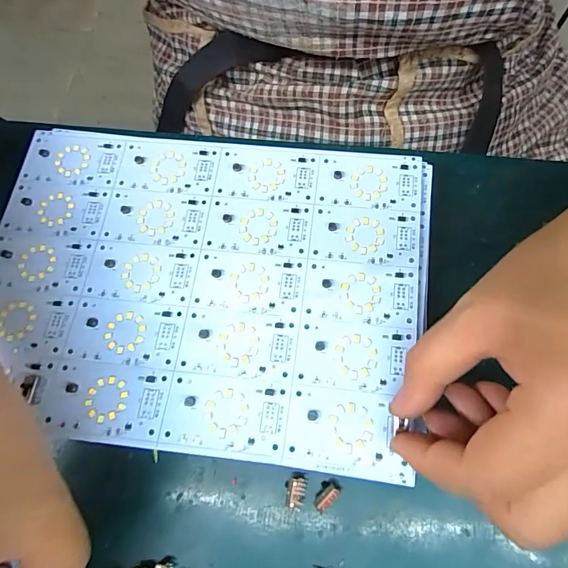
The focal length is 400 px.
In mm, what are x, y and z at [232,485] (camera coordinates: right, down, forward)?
(-24, 100, 227)

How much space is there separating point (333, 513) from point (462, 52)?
0.27m

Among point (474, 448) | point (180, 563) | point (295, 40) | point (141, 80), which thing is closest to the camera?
point (474, 448)

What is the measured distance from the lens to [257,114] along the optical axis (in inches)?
11.00

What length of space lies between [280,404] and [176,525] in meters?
0.08

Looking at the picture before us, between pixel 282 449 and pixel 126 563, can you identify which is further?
pixel 126 563

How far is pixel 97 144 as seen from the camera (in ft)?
0.83

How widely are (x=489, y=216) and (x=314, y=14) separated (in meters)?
0.15

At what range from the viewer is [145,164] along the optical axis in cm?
24.6

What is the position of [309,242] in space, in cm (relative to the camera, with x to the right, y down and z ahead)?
(1.5, -2.4, 22.3)

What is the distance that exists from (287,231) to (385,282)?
0.06 m

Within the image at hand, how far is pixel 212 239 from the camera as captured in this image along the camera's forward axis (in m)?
0.23

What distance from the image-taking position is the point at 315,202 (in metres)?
0.23

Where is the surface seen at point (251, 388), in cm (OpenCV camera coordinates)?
(-1.4, 5.0, 21.2)

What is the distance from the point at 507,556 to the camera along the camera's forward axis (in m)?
0.20

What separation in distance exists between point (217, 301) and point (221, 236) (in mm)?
36

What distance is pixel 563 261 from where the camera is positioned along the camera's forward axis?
0.448ft

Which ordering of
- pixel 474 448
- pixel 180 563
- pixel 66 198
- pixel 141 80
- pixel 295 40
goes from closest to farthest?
1. pixel 474 448
2. pixel 295 40
3. pixel 180 563
4. pixel 66 198
5. pixel 141 80

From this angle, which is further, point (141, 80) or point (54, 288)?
point (141, 80)

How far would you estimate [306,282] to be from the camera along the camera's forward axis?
21.9cm

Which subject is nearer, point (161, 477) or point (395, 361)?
point (395, 361)

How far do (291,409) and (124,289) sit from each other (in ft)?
0.36

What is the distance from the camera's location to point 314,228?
0.22m
